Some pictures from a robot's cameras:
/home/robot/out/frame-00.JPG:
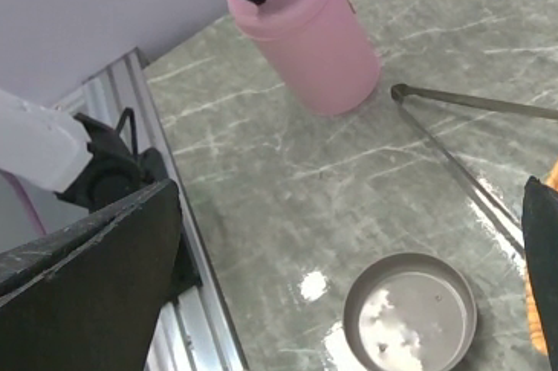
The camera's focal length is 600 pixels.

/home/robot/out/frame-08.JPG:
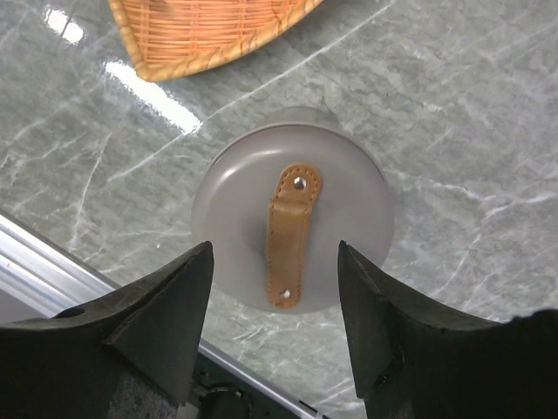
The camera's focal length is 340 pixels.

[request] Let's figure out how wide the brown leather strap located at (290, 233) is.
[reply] 0.019 m
